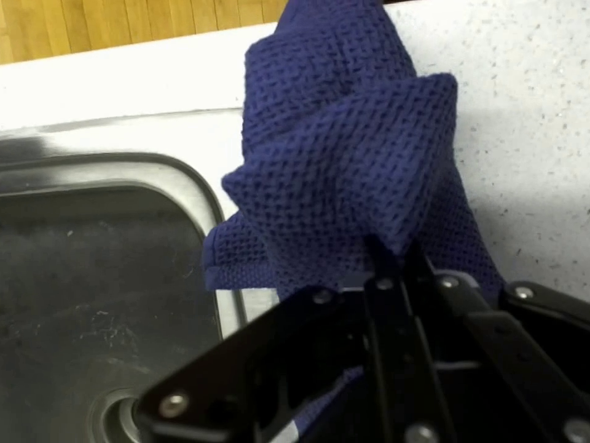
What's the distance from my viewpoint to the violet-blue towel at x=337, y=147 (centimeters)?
14.2 cm.
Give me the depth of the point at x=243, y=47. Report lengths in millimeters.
249 mm.
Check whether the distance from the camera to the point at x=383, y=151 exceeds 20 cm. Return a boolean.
False
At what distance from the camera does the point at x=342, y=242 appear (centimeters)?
15.3 cm.
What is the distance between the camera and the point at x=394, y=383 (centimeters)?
8.1 cm.
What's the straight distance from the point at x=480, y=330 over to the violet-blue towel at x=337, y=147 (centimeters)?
7.1 cm.
